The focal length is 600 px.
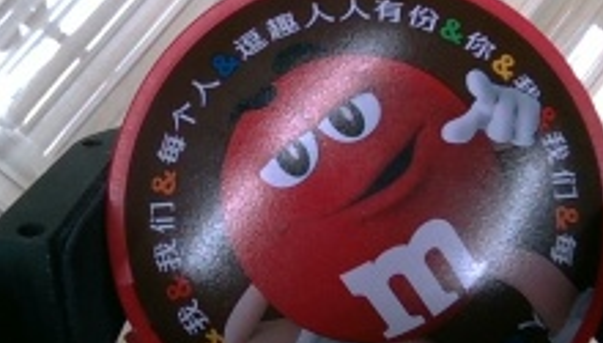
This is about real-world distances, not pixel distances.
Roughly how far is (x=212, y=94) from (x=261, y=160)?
10mm

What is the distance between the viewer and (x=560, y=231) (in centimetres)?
7.5

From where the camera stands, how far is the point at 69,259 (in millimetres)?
71

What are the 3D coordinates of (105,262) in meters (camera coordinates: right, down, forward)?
(-0.027, 0.012, 0.082)

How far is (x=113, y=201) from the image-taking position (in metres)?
0.077

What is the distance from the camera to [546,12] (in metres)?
0.187

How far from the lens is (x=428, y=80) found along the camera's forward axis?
0.244 feet

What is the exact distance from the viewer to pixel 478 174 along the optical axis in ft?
0.243

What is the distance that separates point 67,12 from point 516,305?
149mm

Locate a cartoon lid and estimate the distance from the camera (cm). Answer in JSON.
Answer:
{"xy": [363, 215], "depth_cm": 7.5}

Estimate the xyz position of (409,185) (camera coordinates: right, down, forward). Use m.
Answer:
(0.014, 0.002, 0.074)

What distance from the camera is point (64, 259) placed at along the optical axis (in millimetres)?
71

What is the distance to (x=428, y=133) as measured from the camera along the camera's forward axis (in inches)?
2.92

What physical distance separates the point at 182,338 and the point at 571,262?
0.050m

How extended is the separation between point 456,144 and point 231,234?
0.030m
